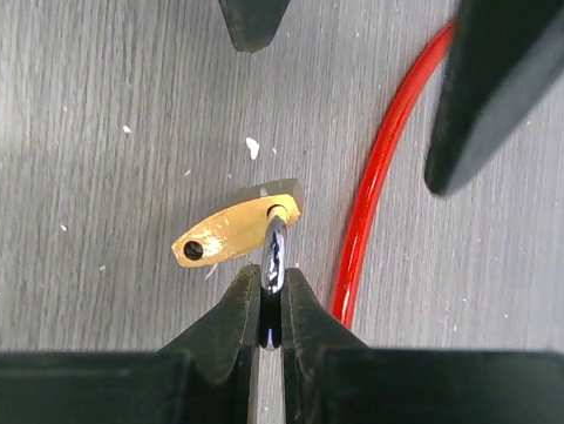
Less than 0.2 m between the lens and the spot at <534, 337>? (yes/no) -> No
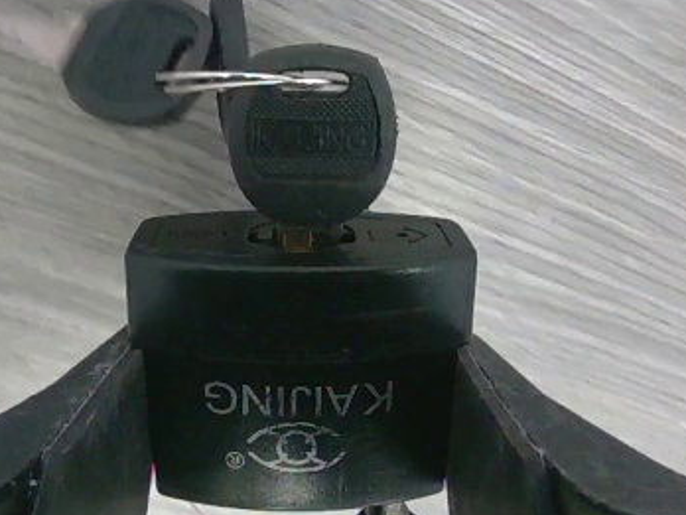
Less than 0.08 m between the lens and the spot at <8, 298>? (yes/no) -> No
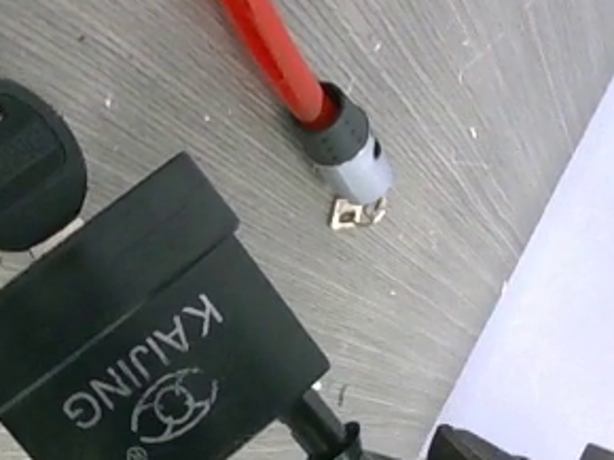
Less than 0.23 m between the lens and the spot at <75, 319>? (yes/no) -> Yes
